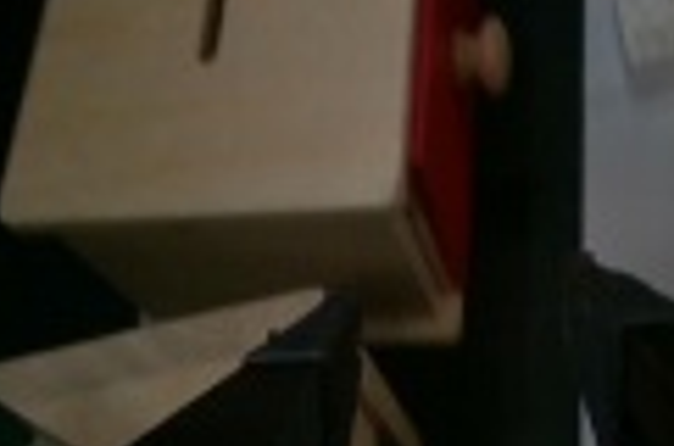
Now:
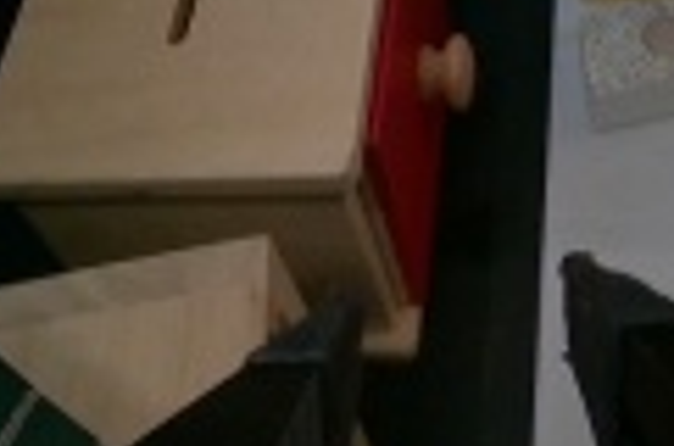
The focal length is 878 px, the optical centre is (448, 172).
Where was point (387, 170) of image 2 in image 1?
[428, 176]
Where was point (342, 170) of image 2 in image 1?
[389, 199]
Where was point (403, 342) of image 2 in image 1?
[448, 328]
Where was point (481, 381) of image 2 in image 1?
[527, 364]
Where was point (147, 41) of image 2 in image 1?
[175, 59]
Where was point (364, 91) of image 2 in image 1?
[406, 111]
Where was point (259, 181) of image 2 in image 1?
[303, 212]
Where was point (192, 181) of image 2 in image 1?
[235, 214]
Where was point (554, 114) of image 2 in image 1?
[589, 78]
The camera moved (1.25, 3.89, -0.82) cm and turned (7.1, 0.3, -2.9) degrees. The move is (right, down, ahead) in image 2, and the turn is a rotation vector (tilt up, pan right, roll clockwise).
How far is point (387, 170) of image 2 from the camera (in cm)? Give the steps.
In image 1: (428, 176)
Lens distortion: small
With the camera's turn undone = (428, 176) rotated by (-7.1, -0.3, 2.9) degrees = (420, 284)
Disparity in y = 284 − 170 = 114 px
Pixels from centre = 284 − 172 = 112 px
Depth = (focal length × move down − pixels from centre × move ahead) ÷ disparity = (878 × 3.89 − 112 × (-0.82)) ÷ 114 = (3415.42 − (-91.84)) ÷ 114 = 3507.26 ÷ 114 = 30.8 cm
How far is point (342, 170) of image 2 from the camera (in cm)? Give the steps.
In image 1: (389, 199)
Lens distortion: small, but non-square pixels can throw off triangulation
Depth ≈ 27.3 cm
